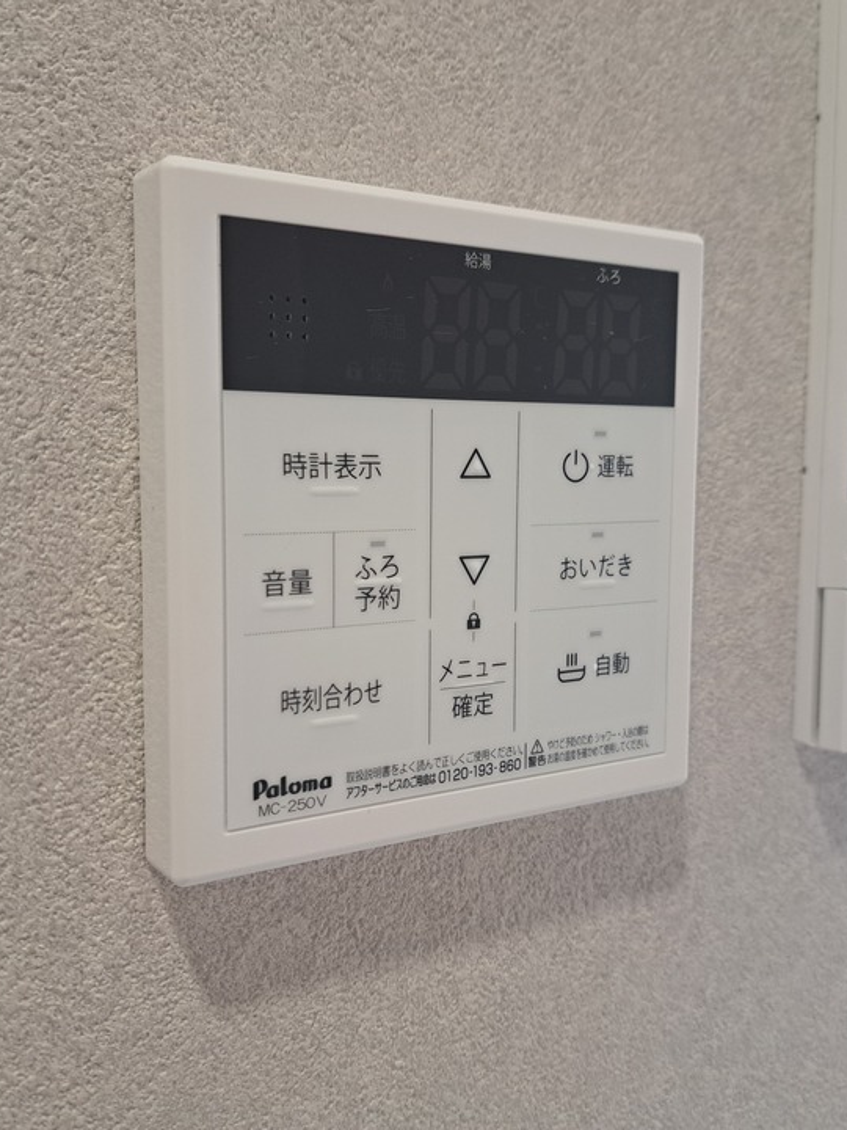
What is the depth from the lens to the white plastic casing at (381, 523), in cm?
20.4
